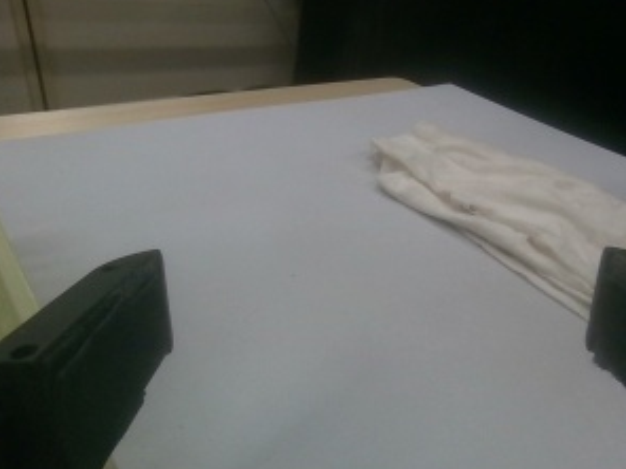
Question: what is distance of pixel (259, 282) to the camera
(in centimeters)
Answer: ~27.5 centimetres

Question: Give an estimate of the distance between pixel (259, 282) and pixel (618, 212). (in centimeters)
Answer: ~29.5 centimetres

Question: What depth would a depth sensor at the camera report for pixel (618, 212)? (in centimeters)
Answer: ~35.9 centimetres

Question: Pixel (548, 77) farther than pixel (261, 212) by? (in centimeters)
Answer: ~40.1 centimetres

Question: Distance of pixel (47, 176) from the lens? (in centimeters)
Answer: ~33.8 centimetres

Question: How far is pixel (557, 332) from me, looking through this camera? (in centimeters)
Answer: ~27.3 centimetres

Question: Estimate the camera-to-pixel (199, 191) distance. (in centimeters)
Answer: ~34.9 centimetres

